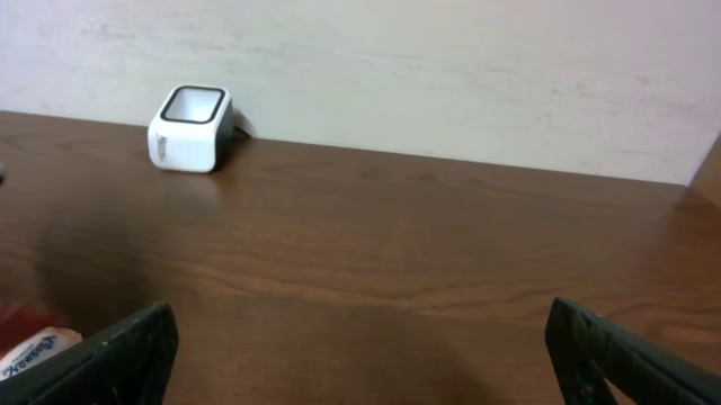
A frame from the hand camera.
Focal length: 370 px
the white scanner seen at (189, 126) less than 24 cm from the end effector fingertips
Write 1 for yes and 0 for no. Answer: 0
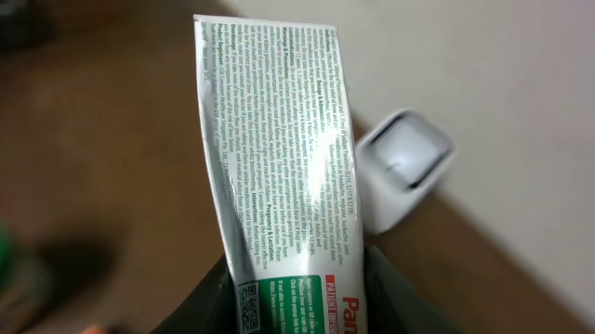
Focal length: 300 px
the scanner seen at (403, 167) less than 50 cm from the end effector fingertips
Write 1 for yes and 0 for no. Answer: 1
